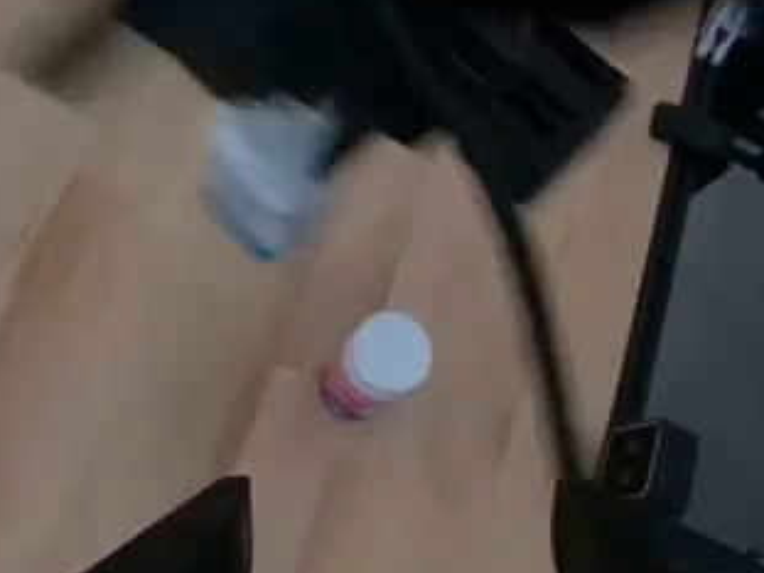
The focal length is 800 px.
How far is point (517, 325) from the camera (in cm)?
47.8
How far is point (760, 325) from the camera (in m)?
1.638
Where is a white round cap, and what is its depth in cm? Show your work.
Location: (391, 347)
Opposite edges: (360, 325), (419, 384)
Size in pixels = sqrt((419 - 360)^2 + (384 - 325)^2) = 83 px
Physical size: about 3.9 cm
Depth = focal length * physical size / size in pixels = 800 * 3.9 / 83 = 37.6 cm
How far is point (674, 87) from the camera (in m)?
0.551
